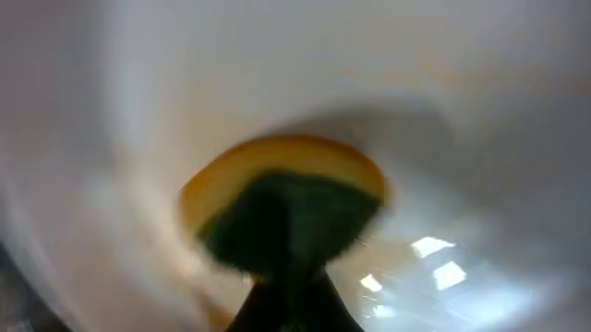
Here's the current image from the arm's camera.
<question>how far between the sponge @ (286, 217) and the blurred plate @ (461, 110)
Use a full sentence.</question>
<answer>The segment joining the sponge @ (286, 217) and the blurred plate @ (461, 110) has a length of 2.1 inches.</answer>
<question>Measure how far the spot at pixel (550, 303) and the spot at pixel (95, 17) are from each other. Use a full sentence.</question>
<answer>The actual distance between the spot at pixel (550, 303) and the spot at pixel (95, 17) is close to 6.2 inches.</answer>
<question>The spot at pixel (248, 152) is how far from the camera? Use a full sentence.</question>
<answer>In this image, the depth of the spot at pixel (248, 152) is roughly 3.2 inches.</answer>
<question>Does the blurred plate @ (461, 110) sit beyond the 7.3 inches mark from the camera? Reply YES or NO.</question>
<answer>NO.</answer>
